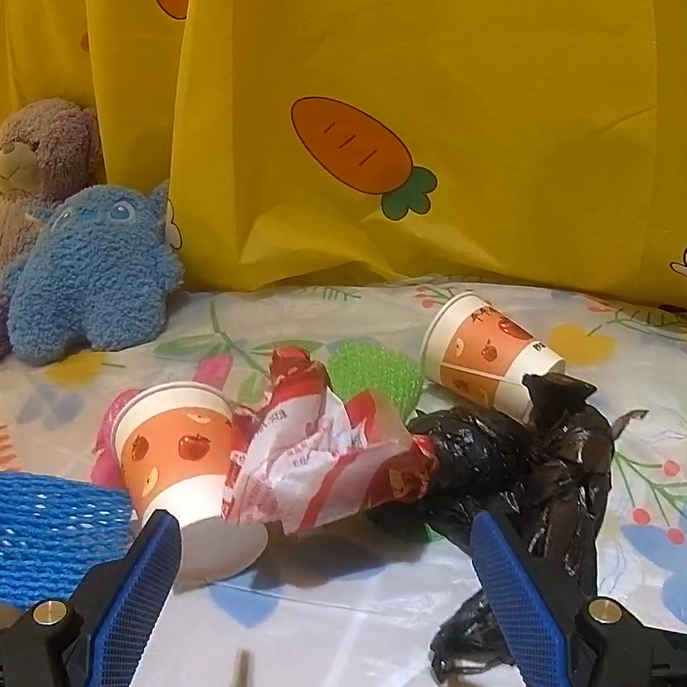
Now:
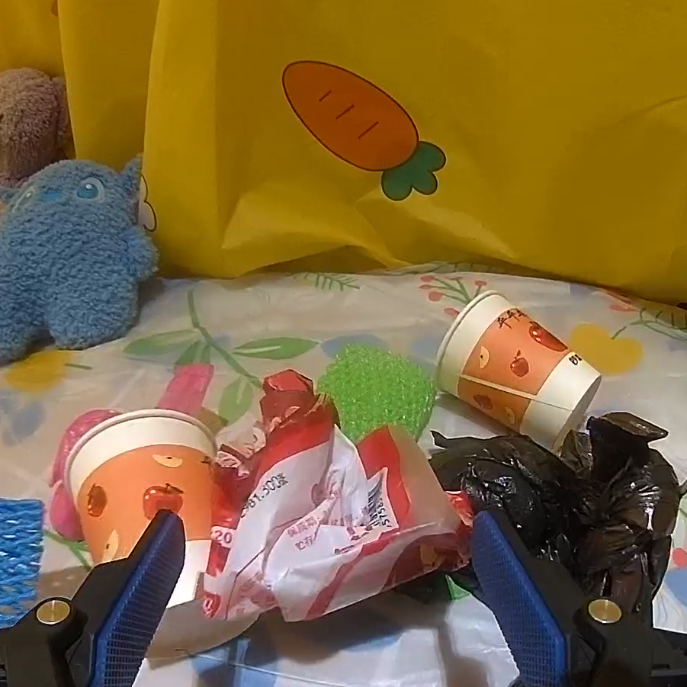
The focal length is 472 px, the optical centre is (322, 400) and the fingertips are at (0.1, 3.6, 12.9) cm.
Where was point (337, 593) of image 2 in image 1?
[325, 504]
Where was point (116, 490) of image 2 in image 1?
[155, 439]
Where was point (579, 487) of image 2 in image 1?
[529, 440]
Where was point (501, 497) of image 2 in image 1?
[461, 445]
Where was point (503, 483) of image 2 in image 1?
[462, 434]
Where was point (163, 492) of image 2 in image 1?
[194, 440]
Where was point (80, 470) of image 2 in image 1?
[124, 430]
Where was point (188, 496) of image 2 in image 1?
[214, 444]
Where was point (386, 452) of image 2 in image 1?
[367, 407]
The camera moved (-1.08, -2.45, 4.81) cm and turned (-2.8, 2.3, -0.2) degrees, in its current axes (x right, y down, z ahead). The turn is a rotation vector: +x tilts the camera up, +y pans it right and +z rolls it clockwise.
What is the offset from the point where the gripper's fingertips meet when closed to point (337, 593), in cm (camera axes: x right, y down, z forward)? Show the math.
In image 1: (325, 504)
Lens distortion: too large to triangulate
Depth by eye ≈ 12.3 cm
Right of the camera ≈ 0.4 cm
Down from the camera ≈ 5.4 cm
Offset = (right, down, depth) − fingertips = (0.4, 5.4, 12.3) − (0.1, 3.6, 12.9) = (0.3, 1.8, -0.6) cm
If I closed now, would that point be between the fingertips? maybe
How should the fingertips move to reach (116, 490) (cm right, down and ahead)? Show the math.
In image 1: (155, 439)
Lens distortion: too large to triangulate
Depth by eye ≈ 15.5 cm
Right of the camera ≈ -7.4 cm
Down from the camera ≈ 3.2 cm
Offset = (right, down, depth) − fingertips = (-7.4, 3.2, 15.5) − (0.1, 3.6, 12.9) = (-7.5, -0.4, 2.6) cm
If I closed now, would that point be between the fingertips? no
